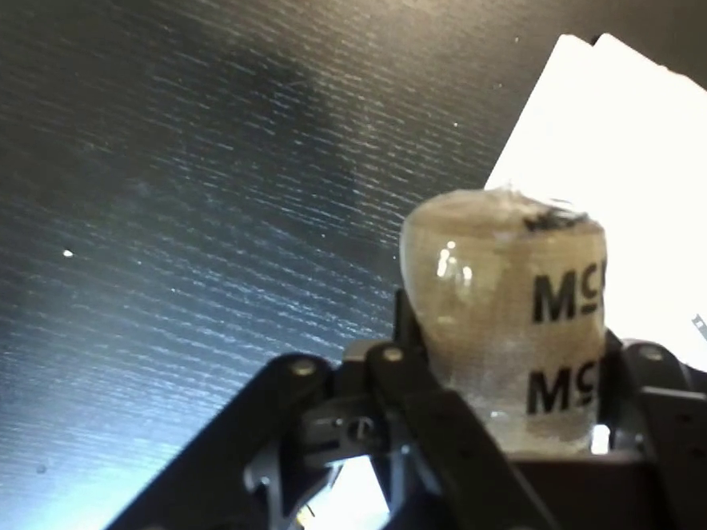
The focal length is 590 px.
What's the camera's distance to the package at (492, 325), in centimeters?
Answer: 12.9 centimeters, roughly.
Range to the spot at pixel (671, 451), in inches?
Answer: 3.4 inches from the camera.
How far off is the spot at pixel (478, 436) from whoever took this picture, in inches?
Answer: The camera is 3.6 inches from the spot at pixel (478, 436).
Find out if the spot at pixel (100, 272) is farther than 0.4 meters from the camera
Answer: no
